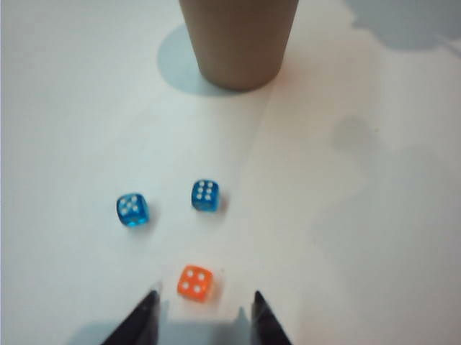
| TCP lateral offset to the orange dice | left 0.008 meters |
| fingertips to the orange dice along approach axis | 0.028 meters |
